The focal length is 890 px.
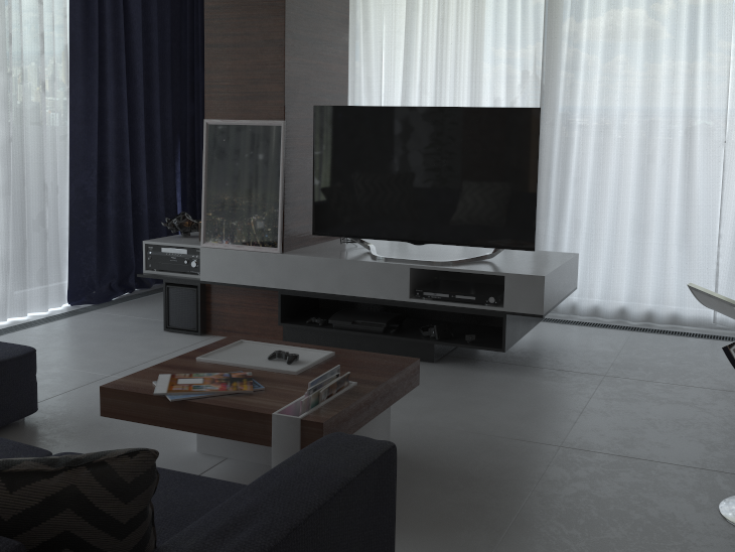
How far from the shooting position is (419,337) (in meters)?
4.50

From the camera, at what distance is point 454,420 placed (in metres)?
3.66

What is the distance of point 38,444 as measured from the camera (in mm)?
3308

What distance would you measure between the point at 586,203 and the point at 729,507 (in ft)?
9.85

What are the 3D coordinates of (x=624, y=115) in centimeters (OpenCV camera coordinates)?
(157, -98, 537)

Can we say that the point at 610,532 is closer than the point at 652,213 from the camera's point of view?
Yes

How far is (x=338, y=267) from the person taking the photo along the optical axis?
15.1 ft

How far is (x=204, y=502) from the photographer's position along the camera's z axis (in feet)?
6.78

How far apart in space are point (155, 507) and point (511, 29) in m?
4.33

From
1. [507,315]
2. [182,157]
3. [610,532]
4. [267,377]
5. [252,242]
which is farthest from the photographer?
[182,157]

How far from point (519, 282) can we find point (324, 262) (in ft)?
3.37

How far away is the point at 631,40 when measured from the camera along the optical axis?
17.4 feet

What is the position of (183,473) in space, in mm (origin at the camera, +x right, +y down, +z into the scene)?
(-465, 499, 2277)

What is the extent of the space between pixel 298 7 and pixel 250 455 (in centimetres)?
257

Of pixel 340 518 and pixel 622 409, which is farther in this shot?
pixel 622 409

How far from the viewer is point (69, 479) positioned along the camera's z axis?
4.41 ft

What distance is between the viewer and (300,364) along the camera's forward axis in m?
3.16

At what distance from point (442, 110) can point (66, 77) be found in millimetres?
2498

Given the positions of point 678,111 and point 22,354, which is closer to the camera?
point 22,354

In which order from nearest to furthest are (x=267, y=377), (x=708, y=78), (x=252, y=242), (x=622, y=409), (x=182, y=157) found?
1. (x=267, y=377)
2. (x=622, y=409)
3. (x=252, y=242)
4. (x=708, y=78)
5. (x=182, y=157)

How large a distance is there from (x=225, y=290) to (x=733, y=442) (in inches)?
108

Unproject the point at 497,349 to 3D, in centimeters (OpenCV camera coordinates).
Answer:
(63, 35, 432)

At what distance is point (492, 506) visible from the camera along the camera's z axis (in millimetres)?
2845
